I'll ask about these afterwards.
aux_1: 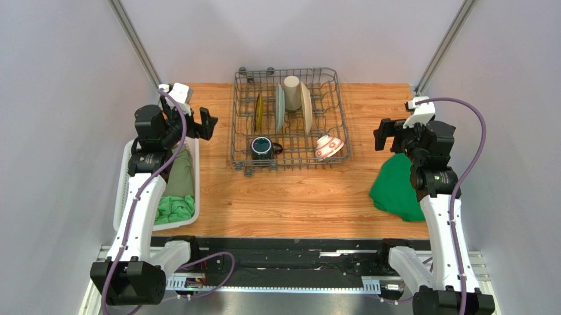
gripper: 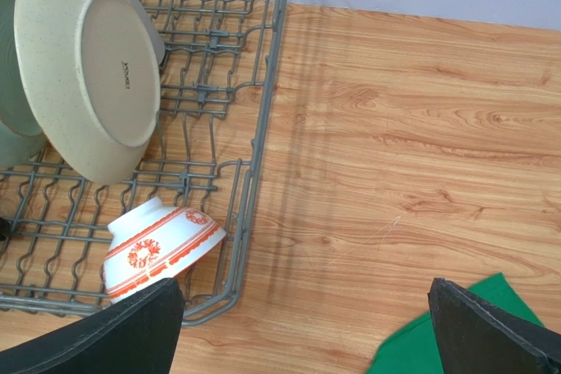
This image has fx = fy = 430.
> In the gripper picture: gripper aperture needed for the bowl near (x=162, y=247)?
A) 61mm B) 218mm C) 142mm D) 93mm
D
